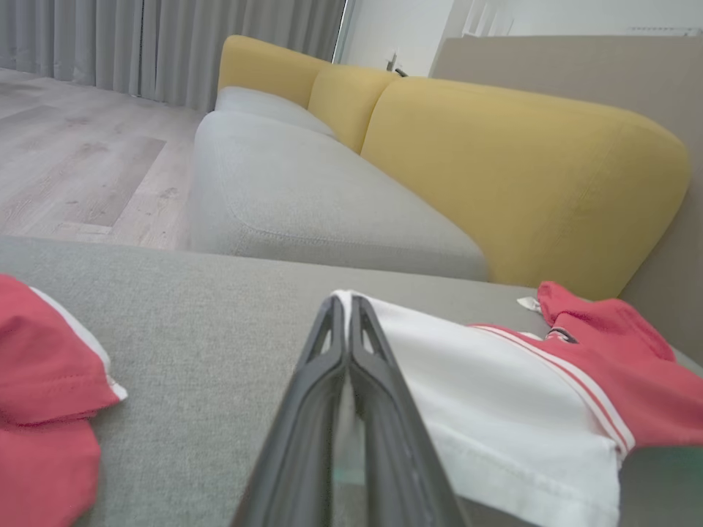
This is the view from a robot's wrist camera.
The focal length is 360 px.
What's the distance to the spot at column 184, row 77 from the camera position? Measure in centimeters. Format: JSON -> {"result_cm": 304.4}
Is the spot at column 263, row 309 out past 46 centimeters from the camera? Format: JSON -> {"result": false}
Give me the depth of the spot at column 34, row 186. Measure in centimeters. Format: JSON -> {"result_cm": 113.4}
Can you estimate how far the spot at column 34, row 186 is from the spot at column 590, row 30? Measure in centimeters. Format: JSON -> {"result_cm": 200.8}
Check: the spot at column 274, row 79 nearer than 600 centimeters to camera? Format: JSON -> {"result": true}
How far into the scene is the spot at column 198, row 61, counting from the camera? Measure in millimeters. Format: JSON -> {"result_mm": 3028}
